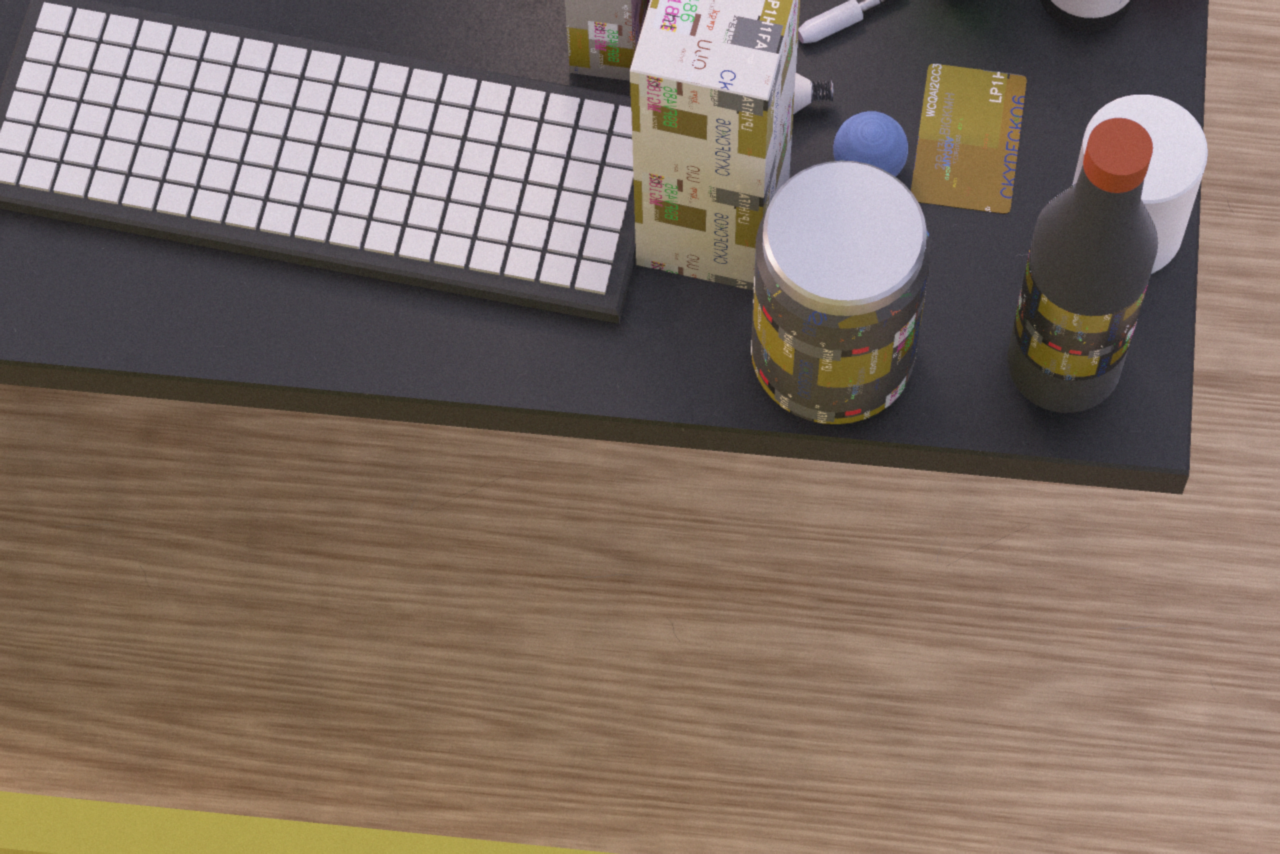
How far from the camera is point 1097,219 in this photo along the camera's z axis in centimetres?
146.0

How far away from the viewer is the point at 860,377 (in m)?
1.57

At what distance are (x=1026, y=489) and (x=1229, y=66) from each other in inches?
16.12

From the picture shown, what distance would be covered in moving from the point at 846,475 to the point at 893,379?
782 mm

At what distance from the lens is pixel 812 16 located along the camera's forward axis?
172.3cm

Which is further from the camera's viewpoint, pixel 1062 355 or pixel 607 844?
pixel 607 844

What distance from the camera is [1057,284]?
1504mm

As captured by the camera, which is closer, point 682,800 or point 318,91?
point 318,91

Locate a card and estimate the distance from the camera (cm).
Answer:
(968, 138), 169.0 cm

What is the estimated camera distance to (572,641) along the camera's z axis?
232.1cm

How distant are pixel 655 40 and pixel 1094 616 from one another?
95.9cm

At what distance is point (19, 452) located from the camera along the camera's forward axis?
2.39 meters

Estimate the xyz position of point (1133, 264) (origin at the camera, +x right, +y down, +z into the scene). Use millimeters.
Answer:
(235, -77, 1490)

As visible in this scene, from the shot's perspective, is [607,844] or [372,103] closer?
[372,103]

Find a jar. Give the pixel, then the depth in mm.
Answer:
(839, 291), 1499 mm

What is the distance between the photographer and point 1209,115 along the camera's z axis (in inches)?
98.14

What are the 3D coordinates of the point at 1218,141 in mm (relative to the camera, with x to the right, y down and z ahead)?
(460, -227, 2483)

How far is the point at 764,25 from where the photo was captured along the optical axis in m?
1.49

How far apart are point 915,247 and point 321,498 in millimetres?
951
